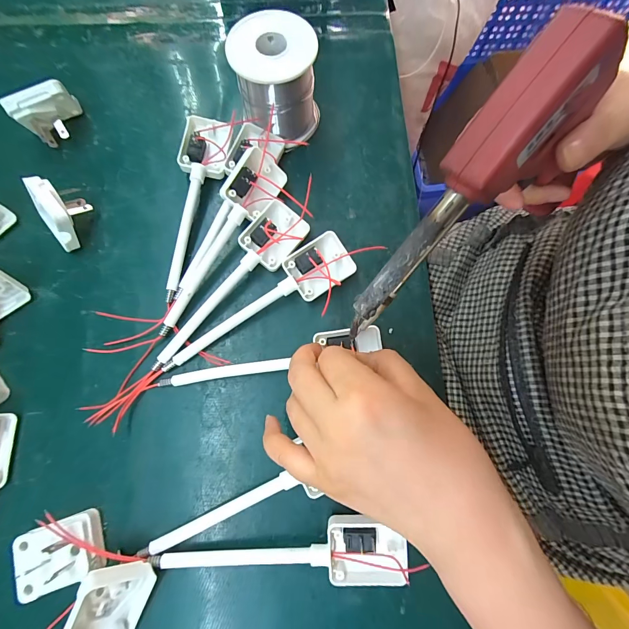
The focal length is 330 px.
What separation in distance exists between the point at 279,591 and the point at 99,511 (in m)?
0.13

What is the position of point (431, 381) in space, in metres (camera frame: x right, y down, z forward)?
(0.086, 0.049, 0.245)

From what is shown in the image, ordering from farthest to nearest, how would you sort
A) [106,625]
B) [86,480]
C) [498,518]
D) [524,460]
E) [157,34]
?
[157,34] → [524,460] → [86,480] → [106,625] → [498,518]

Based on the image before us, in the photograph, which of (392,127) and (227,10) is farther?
(227,10)

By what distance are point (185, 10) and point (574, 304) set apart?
0.43 m

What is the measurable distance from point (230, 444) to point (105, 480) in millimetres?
87

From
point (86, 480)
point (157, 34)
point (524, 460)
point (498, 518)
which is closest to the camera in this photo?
point (498, 518)

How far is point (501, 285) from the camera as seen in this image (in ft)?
1.06

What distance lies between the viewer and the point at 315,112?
0.30 metres

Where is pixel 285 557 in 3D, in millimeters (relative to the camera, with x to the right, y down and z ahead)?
(-18, 149, 204)

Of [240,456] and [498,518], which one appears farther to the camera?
[240,456]

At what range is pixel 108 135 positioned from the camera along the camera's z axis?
29.8cm

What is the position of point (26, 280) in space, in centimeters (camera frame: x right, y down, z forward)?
(-22.7, -2.7, 26.2)

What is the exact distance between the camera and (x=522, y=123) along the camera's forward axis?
146 mm

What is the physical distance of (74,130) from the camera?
0.30m

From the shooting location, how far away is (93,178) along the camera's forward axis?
0.29 metres

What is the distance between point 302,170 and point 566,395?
0.835 feet

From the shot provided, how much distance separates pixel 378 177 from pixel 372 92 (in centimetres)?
9.0

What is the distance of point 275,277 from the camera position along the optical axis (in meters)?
0.26

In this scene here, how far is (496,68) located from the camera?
95.4 centimetres

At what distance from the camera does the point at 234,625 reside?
0.676ft

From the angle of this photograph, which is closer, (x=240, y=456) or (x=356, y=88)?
(x=240, y=456)

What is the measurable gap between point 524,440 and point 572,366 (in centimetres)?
11.9
